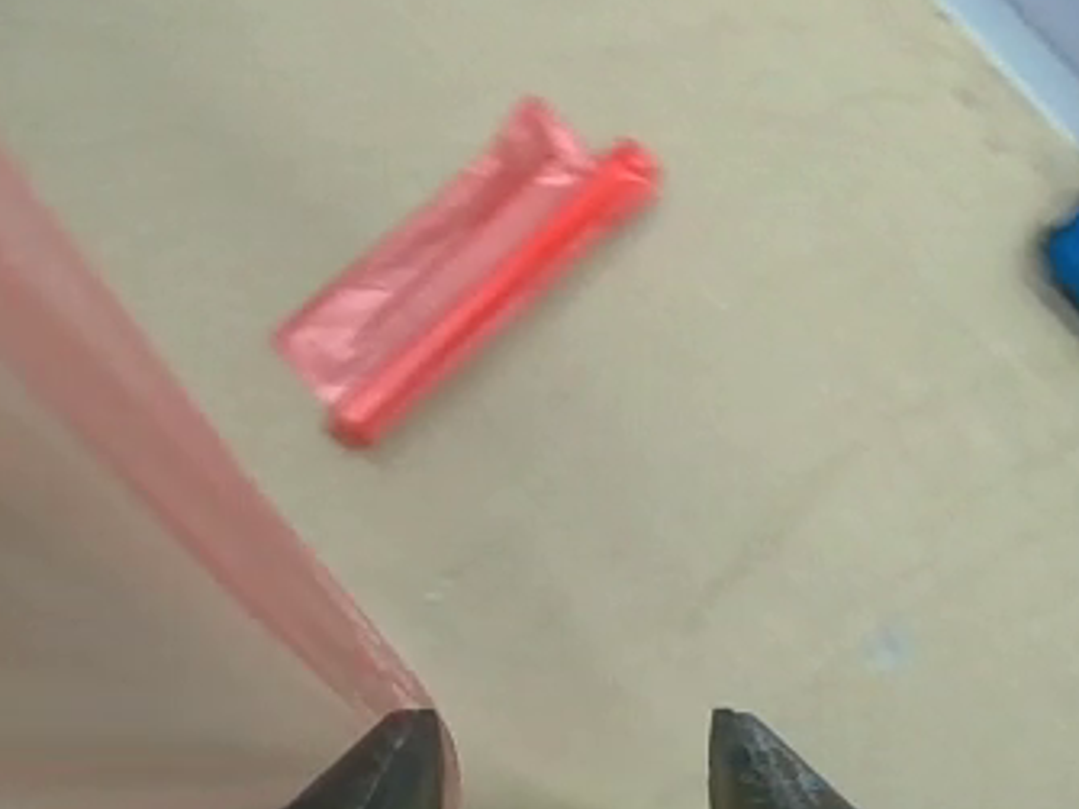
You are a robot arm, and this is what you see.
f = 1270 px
In this picture, how far from the camera is the narrow folded red plastic strip?
1. 37 centimeters
2. 22 centimeters
3. 62 centimeters
Answer: 1. 37 centimeters
What is the longest dimension of the narrow folded red plastic strip?
1. 24 centimeters
2. 50 centimeters
3. 5 centimeters
4. 11 centimeters
Answer: 4. 11 centimeters
